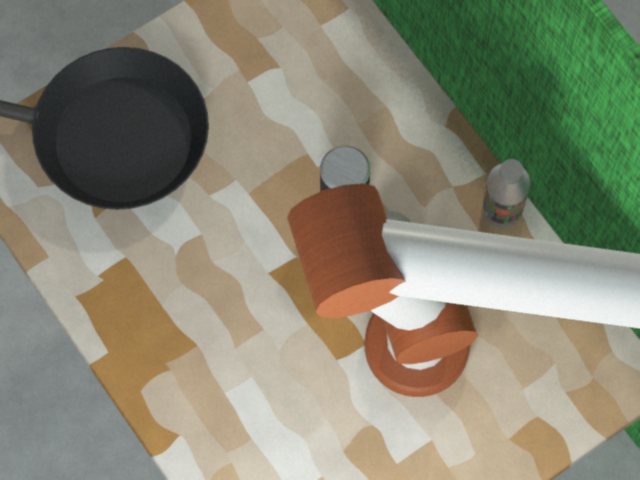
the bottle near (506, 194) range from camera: 258 cm
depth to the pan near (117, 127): 273 cm
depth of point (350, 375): 261 cm
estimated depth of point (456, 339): 242 cm
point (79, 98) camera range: 274 cm
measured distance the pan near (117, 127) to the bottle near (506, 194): 55 cm
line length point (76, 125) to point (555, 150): 70 cm
